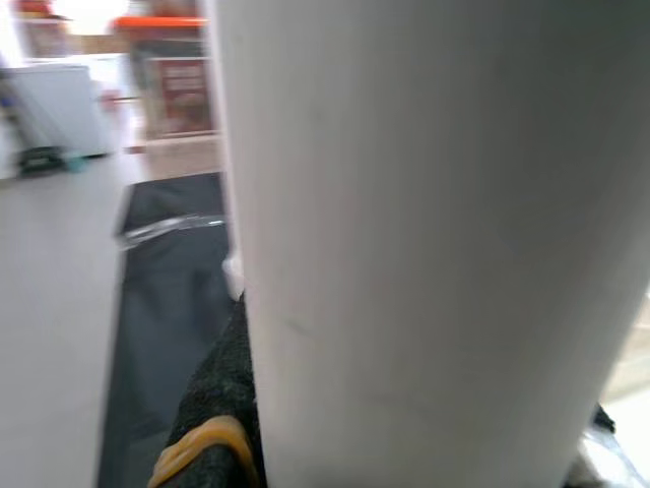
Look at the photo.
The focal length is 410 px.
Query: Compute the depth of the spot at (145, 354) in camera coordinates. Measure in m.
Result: ~0.319 m
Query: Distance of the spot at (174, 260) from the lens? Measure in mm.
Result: ~425 mm
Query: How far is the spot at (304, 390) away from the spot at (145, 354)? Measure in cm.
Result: ~30.1 cm
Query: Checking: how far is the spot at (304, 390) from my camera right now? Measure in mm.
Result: ~61 mm
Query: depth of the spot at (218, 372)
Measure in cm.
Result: ~6.7 cm
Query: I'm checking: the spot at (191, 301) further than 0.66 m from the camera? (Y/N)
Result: N
